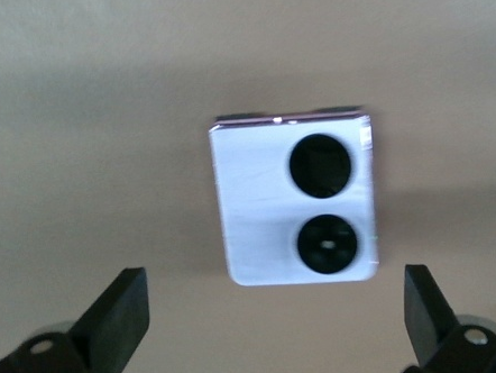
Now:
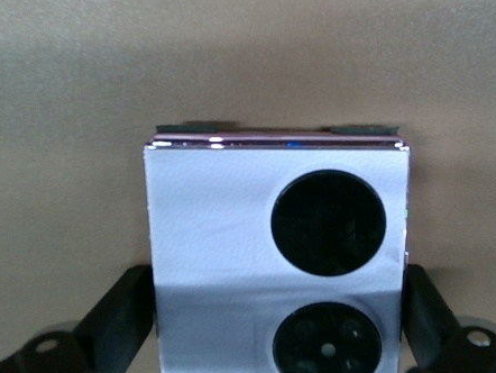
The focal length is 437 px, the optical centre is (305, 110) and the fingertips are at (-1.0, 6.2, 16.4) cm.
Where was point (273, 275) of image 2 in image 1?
[291, 200]
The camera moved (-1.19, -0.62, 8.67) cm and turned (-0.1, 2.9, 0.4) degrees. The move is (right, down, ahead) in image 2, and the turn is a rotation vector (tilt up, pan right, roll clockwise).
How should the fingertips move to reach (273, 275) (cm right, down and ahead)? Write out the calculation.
Same point in image 1: (291, 200)
Lens distortion: small
Corrected for the turn = (291, 200) rotated by (0.1, -2.9, -0.4) degrees = (269, 200)
Shift in y = 200 - 275 = -75 px
Pixels from centre = 200 - 110 = 90 px
Depth = (focal length · move down - pixels from centre · move ahead) / shift = (437 · (-0.62) - 90 · 8.67) / (-75) = (-270.94 - 780.3) / (-75) = -1051.24 / (-75) = 14.0 cm
Right of the camera = (x - centre x) · depth / focal length = (273 - 305) · 14.0 / 437 = -1.0 cm
Down from the camera = (y - centre y) · depth / focal length = (275 - 110) · 14.0 / 437 = 5.3 cm
From the fingertips = (right, down, depth) - fingertips = (-1.0, 5.3, 14.0) - (-1.0, 6.2, 16.4) = (0.0, -0.9, -2.4) cm
Is that point where the fingertips would close? maybe
